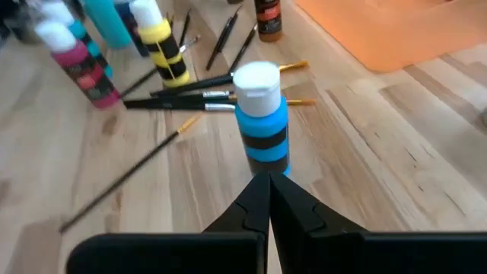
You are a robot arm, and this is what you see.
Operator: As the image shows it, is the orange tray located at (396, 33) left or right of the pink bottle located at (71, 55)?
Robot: right
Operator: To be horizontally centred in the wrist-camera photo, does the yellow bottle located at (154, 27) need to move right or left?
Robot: right
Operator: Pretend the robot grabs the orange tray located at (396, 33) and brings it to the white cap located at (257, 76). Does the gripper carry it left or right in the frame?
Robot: left
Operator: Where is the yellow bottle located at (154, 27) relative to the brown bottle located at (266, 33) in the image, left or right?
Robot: left
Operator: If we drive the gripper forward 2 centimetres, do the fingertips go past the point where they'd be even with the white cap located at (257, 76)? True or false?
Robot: false
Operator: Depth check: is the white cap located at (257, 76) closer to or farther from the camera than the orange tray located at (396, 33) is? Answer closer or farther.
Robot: closer
